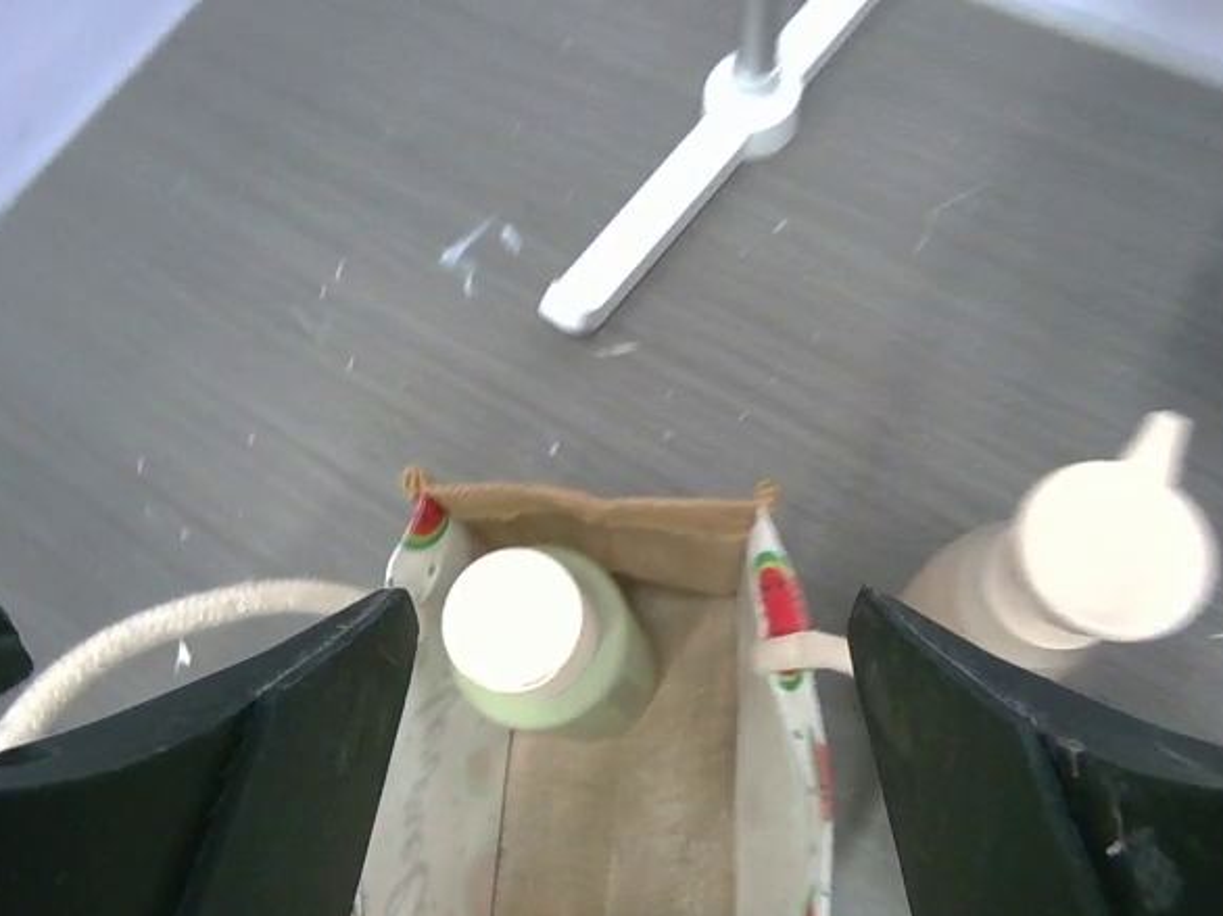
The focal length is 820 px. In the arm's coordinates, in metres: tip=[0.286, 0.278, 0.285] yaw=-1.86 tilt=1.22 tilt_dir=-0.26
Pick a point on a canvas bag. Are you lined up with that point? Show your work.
Canvas bag: pixel (645, 864)
Going straight down, the gripper lands at: (694, 732)
Error right in the picture ≈ -0.025 m
Error up in the picture ≈ -0.061 m
Picture right, in the arm's axes = (cos(yaw), sin(yaw)) = (cos(-1.86), sin(-1.86)) = (-0.285, -0.958)
Picture up, in the arm's axes = (-sin(yaw), cos(yaw)) = (0.958, -0.285)
Move = error right × picture right + error up × picture up = -0.025 × (-0.285, -0.958) + (-0.061) × (0.958, -0.285) = (-0.051, 0.041) m
Target = tip + move = (0.286, 0.278) + (-0.051, 0.041) = (0.235, 0.319) m
Distance to move = √((-0.051)² + 0.041²) = 0.065 m
Lined up (within 0.02 m)? 0.065 ≥ 0.02, so no
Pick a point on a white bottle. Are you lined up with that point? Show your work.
White bottle: pixel (1105, 553)
Going straight down, the gripper lands at: (694, 732)
Error right in the picture ≈ 0.114 m
Error up in the picture ≈ 0.026 m
Picture right, in the arm's axes = (cos(yaw), sin(yaw)) = (cos(-1.86), sin(-1.86)) = (-0.285, -0.958)
Picture up, in the arm's axes = (-sin(yaw), cos(yaw)) = (0.958, -0.285)
Move = error right × picture right + error up × picture up = 0.114 × (-0.285, -0.958) + 0.026 × (0.958, -0.285) = (-0.008, -0.117) m
Target = tip + move = (0.286, 0.278) + (-0.008, -0.117) = (0.278, 0.161) m
Distance to move = √((-0.008)² + (-0.117)²) = 0.117 m
Lined up (within 0.02 m)? 0.117 ≥ 0.02, so no
